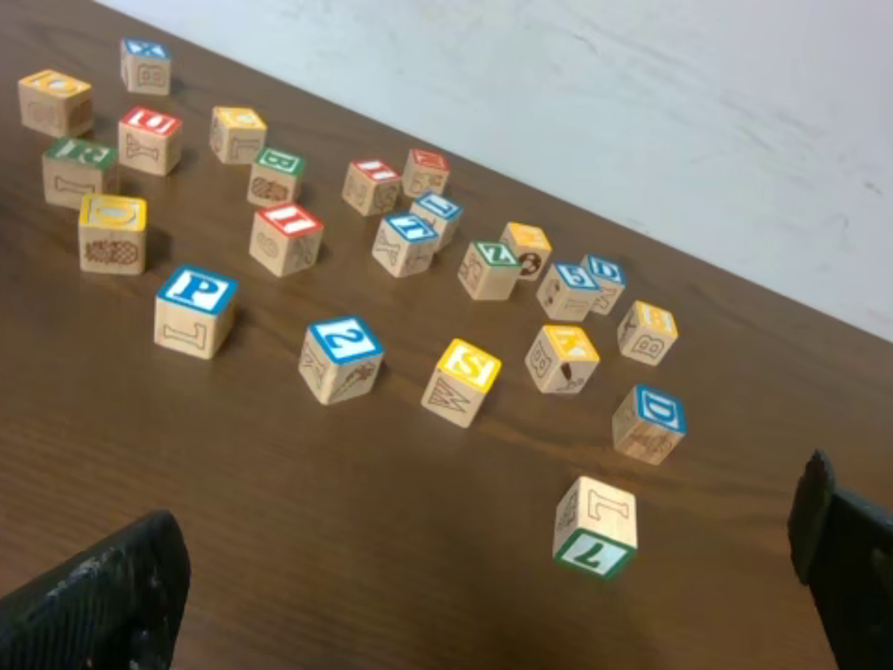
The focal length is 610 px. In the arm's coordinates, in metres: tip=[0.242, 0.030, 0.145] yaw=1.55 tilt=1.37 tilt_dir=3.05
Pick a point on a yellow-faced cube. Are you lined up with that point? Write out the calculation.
Yellow-faced cube: at (467, 369)
Where the gripper would land if lowered vertically: below the picture
Offset right in the picture: about 0.036 m
Offset up in the picture: about 0.190 m
Picture right, in the arm's axes = (cos(yaw), sin(yaw)) = (cos(1.55), sin(1.55)) = (0.021, 1.000)
Picture up, in the arm's axes = (-sin(yaw), cos(yaw)) = (-1.000, 0.021)
Move = offset right * picture right + offset up * picture up = 0.036 * (0.021, 1.000) + 0.190 * (-1.000, 0.021) = (-0.189, 0.040) m
Goal = tip + move = (0.242, 0.030) + (-0.189, 0.040) = (0.053, 0.070) m
Length of the move = sqrt((-0.189)^2 + 0.040^2) = 0.193 m
Lined up (within 0.02 m)? 0.193 >= 0.02, so no
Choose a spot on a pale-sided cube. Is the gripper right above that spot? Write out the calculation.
Pale-sided cube: at (343, 350)
Where the gripper would land if lowered vertically: below the picture
Offset right in the picture: about -0.029 m
Offset up in the picture: about 0.176 m
Picture right, in the arm's axes = (cos(yaw), sin(yaw)) = (cos(1.55), sin(1.55)) = (0.021, 1.000)
Picture up, in the arm's axes = (-sin(yaw), cos(yaw)) = (-1.000, 0.021)
Move = offset right * picture right + offset up * picture up = -0.029 * (0.021, 1.000) + 0.176 * (-1.000, 0.021) = (-0.177, -0.025) m
Goal = tip + move = (0.242, 0.030) + (-0.177, -0.025) = (0.065, 0.005) m
Length of the move = sqrt((-0.177)^2 + (-0.025)^2) = 0.179 m
Lined up (within 0.02 m)? 0.179 >= 0.02, so no
